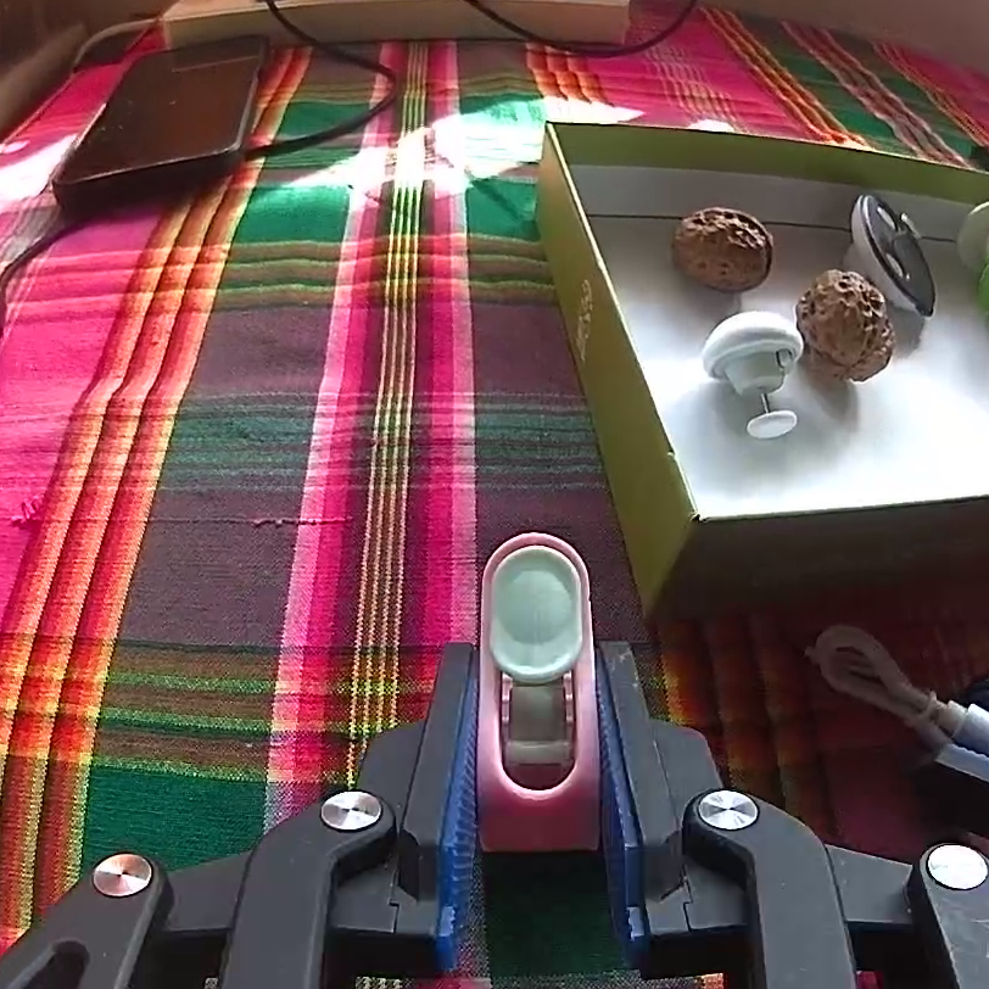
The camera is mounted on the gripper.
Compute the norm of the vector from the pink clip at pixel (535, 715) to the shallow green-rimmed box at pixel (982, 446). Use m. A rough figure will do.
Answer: about 0.16 metres
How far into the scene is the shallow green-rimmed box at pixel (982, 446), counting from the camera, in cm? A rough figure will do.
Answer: about 19 centimetres
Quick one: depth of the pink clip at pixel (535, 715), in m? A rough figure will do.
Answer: about 0.11 metres
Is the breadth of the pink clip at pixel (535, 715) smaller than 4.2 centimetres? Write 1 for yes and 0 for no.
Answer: 1
